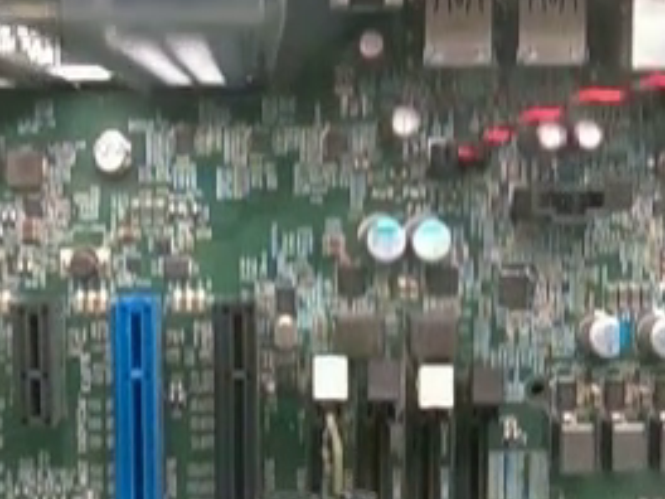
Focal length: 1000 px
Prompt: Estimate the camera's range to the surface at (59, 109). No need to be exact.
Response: About 20 centimetres.

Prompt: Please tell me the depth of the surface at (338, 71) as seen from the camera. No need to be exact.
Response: About 21 centimetres.

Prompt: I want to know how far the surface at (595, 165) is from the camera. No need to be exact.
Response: About 21 centimetres.

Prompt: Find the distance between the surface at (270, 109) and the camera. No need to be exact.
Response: About 21 centimetres.

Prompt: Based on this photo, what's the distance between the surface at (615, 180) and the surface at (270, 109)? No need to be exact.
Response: About 7 centimetres.

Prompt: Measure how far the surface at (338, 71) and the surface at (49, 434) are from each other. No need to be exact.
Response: About 10 centimetres.

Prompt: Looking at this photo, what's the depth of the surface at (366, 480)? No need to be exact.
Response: About 22 centimetres.

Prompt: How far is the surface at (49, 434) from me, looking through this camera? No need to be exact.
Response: About 21 centimetres.

